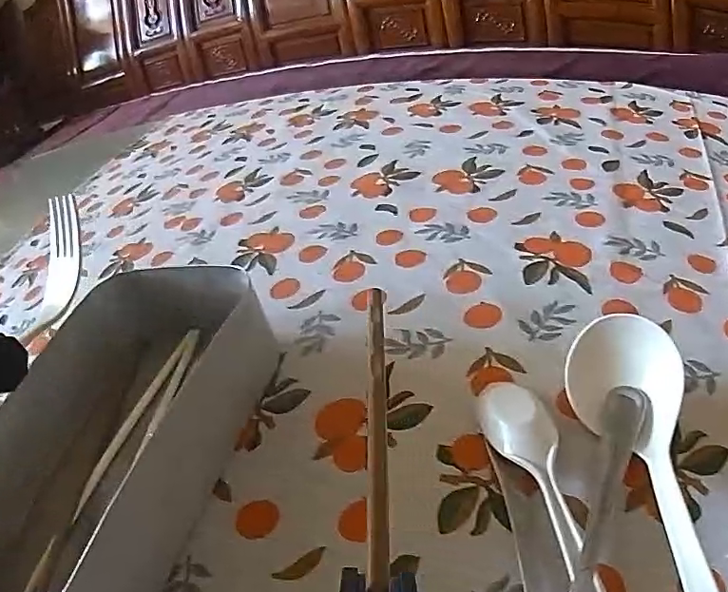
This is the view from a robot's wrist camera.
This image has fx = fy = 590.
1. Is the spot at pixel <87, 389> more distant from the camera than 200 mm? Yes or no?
yes
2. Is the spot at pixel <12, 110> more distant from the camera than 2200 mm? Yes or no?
no
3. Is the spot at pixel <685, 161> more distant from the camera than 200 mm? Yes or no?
yes
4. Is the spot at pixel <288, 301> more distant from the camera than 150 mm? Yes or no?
yes
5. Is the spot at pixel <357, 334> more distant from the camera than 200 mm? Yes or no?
yes
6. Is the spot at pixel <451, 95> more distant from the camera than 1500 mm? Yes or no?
no
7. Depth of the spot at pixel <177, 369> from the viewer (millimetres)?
approx. 333 mm
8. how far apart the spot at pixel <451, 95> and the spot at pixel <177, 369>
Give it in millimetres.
approx. 442 mm
